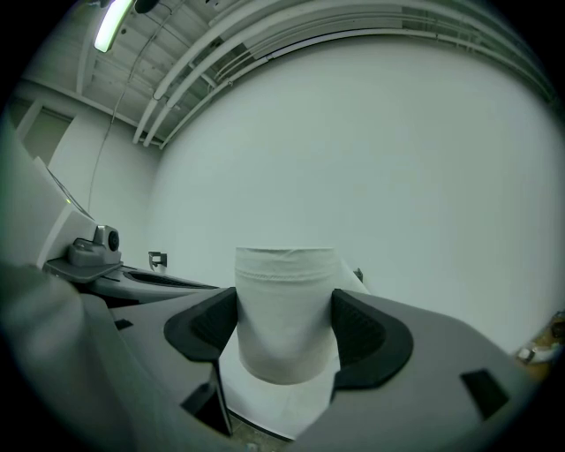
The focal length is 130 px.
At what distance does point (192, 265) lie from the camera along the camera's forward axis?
1.928 feet

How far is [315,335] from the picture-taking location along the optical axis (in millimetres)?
71

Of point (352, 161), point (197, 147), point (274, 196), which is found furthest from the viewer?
point (197, 147)

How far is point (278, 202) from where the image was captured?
419 millimetres

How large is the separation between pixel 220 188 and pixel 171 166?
106.7 cm

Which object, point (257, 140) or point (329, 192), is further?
point (257, 140)

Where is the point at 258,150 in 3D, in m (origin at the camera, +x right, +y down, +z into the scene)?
(-0.105, -0.303, 0.502)

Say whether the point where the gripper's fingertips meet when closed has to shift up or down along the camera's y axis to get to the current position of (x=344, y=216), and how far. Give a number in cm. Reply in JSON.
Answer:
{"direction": "up", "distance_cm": 7.2}

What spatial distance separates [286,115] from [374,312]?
66.2 cm

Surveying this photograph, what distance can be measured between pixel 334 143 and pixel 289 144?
0.161 metres

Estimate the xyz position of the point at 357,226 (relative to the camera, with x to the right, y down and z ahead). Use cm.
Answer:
(18.5, 0.5, 30.7)

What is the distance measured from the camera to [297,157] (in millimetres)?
414

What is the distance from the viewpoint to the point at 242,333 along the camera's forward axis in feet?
0.260

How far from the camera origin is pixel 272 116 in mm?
511

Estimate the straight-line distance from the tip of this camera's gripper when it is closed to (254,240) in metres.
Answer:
0.342

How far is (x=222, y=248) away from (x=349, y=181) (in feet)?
1.656

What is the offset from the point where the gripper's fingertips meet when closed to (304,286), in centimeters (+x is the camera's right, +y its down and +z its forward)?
(1.8, -1.8, -3.7)

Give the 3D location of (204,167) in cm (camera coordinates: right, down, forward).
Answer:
(-47.1, -33.9, 68.9)

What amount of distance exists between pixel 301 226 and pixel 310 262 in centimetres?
30.3

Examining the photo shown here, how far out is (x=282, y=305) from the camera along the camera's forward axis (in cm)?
6.8

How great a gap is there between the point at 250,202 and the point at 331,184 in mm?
283

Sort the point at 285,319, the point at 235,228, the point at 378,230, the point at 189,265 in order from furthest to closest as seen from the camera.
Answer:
the point at 189,265 > the point at 235,228 > the point at 378,230 > the point at 285,319

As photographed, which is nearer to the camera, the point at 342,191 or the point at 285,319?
the point at 285,319

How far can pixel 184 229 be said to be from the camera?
679 mm

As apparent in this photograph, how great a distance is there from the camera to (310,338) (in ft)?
0.229

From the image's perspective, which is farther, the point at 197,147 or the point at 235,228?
the point at 197,147

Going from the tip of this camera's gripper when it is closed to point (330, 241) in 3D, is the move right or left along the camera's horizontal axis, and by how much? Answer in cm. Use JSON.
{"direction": "right", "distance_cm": 12.8}
